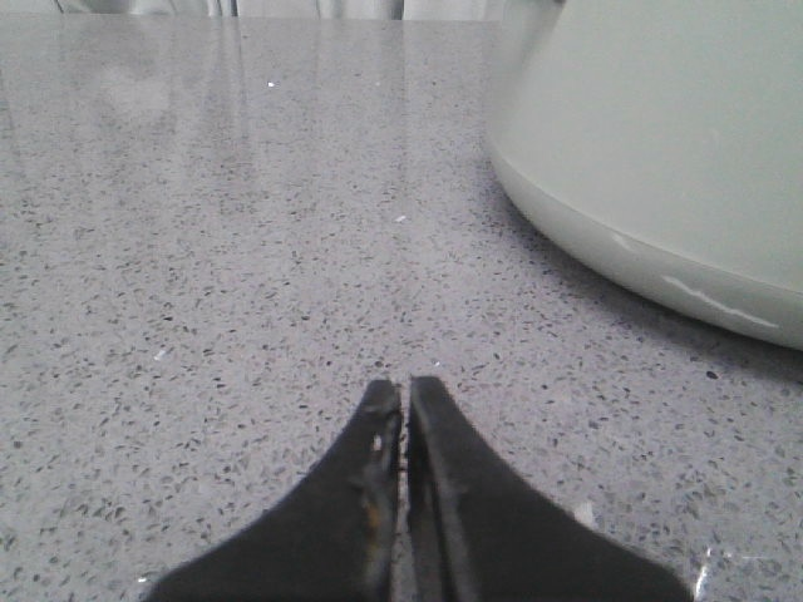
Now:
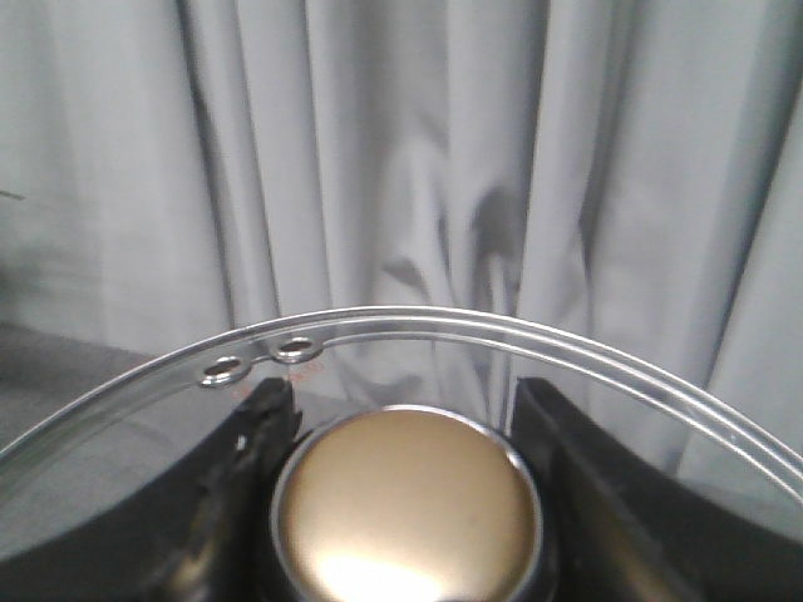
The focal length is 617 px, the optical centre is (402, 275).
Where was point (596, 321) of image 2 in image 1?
out of view
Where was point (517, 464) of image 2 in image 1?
moved
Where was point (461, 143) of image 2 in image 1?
out of view
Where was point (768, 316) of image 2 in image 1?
out of view
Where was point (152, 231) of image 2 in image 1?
out of view
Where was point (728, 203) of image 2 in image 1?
out of view
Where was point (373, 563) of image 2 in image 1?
out of view
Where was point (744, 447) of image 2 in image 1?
out of view
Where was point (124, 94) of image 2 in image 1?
out of view
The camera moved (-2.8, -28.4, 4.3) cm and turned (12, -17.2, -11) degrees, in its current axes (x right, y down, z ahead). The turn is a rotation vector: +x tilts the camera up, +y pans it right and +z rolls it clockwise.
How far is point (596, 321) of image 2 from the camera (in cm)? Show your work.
Same point in image 1: out of view, so can't triangulate
Depth: about 56.5 cm
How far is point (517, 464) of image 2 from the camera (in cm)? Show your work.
Same point in image 1: it moved, so can't triangulate
Depth: about 9.0 cm
